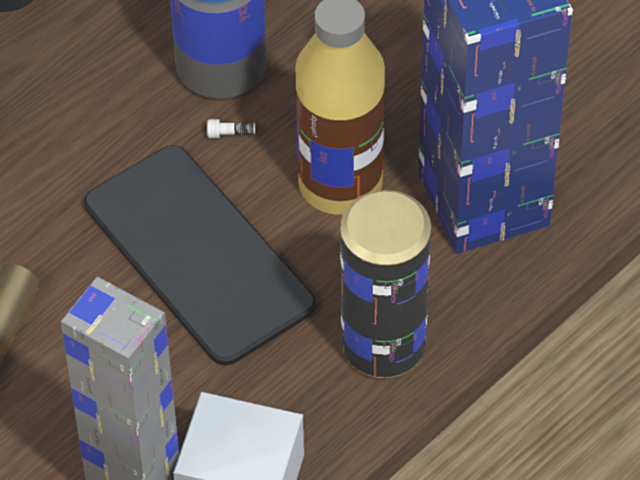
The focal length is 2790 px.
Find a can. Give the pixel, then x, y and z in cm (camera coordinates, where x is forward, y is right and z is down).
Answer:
(384, 283), at (164.2, 3.8, 2.6)

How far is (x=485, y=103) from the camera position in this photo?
1.661m

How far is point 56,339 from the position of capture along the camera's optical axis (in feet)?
5.747

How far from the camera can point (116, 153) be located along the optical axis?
1.833 m

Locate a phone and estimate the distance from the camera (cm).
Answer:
[199, 254], 177.7 cm

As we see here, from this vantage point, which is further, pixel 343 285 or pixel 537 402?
pixel 537 402

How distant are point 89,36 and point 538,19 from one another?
395 millimetres

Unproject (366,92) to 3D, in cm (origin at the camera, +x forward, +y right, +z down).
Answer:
(170.8, 2.8, -9.0)

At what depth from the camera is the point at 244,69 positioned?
6.014ft

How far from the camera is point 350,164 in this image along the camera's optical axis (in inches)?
69.28

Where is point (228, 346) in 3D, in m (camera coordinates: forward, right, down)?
(1.738, -0.057, 0.066)

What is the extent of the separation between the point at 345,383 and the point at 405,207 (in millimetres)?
144

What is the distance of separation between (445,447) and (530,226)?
0.940m

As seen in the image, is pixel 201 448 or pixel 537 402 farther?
pixel 537 402

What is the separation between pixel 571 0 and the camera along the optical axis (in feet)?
6.244

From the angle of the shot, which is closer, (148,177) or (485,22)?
(485,22)

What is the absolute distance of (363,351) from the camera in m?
1.709

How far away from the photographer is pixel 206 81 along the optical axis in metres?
1.837

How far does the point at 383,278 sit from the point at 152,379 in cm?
16.1
